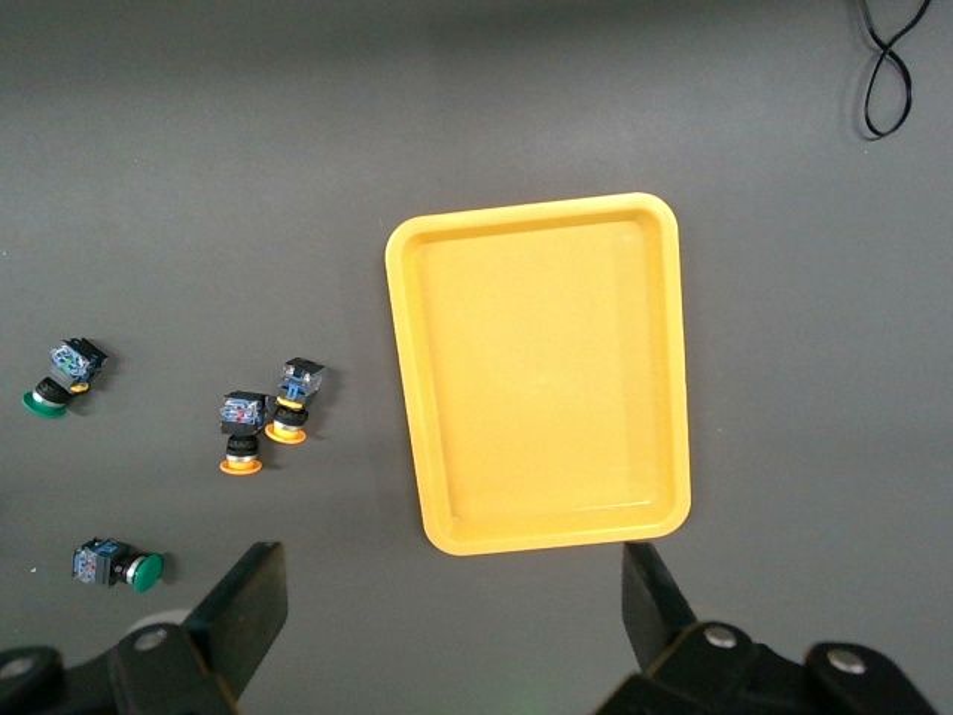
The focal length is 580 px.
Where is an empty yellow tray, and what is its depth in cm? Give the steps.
Position in the image: (538, 371)
Endpoints: (527, 205), (561, 546)
Span in the image = √((561 − 527)² + (546 − 205)²) = 343 px
Physical span ≈ 33.6 cm
Depth = focal length × physical span / span in the image = 580 × 33.6 / 343 = 56.8 cm
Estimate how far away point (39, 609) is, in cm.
64.4
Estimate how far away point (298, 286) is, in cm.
56.5
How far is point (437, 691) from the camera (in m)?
0.649
